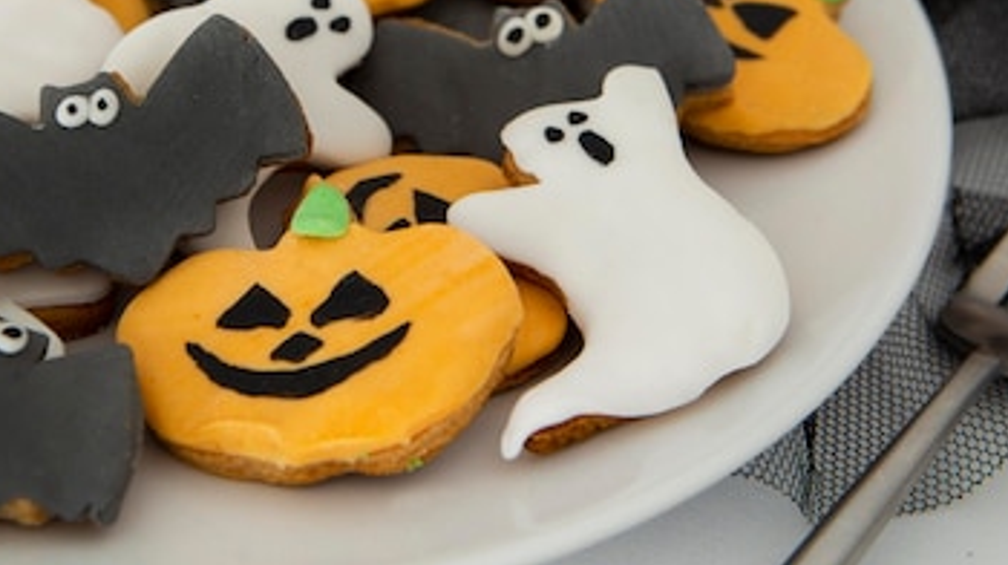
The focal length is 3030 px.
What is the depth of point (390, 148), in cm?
58.1
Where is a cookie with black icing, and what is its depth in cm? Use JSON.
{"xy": [96, 162], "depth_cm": 54.5}
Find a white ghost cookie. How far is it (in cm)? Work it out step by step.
Location: (626, 260)
Edge pixels: (586, 102), (663, 410)
Apparent size = √((663 − 586)² + (410 − 102)²) = 317 px
True size ≈ 5.6 cm
Depth = focal length × true size ÷ apparent size = 3030 × 5.6 ÷ 317 = 53.5 cm
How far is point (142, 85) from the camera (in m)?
0.566
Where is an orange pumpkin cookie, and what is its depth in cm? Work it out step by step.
Location: (324, 347)
Edge pixels: (139, 379), (519, 312)
Apparent size = √((519 − 139)² + (379 − 312)²) = 386 px
True size ≈ 6.6 cm
Depth = focal length × true size ÷ apparent size = 3030 × 6.6 ÷ 386 = 51.8 cm
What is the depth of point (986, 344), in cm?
57.4
